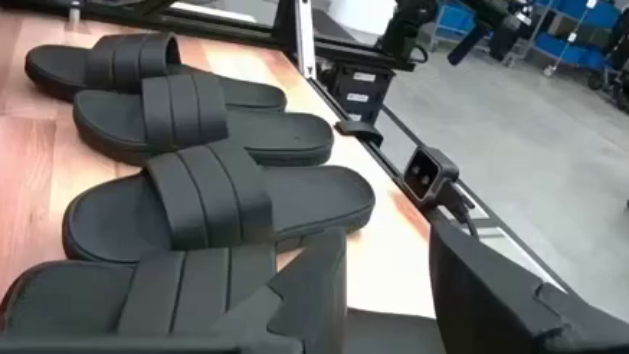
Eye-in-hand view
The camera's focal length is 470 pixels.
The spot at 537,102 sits 447.7cm from the camera.
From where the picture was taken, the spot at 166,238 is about 32.2cm away.
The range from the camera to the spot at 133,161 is 41.5cm.
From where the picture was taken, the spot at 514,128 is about 358.6cm away.
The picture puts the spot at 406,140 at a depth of 295.9cm.
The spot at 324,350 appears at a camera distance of 7.0cm.
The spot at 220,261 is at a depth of 25.6cm.
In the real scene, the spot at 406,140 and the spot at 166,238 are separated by 274.1cm, point to point.
